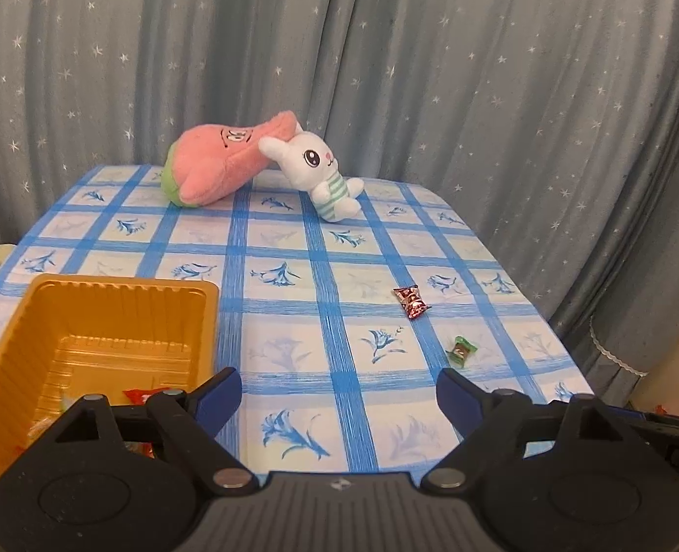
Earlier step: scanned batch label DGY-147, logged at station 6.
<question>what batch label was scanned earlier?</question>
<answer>The batch label was DGY-147.</answer>
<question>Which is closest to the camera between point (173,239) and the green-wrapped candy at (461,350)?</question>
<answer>It's the green-wrapped candy at (461,350).</answer>
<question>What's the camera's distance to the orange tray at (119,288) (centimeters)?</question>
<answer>It's 31.7 centimetres away.</answer>
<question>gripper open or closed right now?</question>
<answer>The gripper is open.</answer>
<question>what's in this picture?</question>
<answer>A black gripper faces a table with a blue and white checked cloth, holding an orange tray, two small wrapped candies and two plush toys, with grey star-patterned curtains behind.</answer>
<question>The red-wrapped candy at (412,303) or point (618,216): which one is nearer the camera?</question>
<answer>That would be the red-wrapped candy at (412,303).</answer>
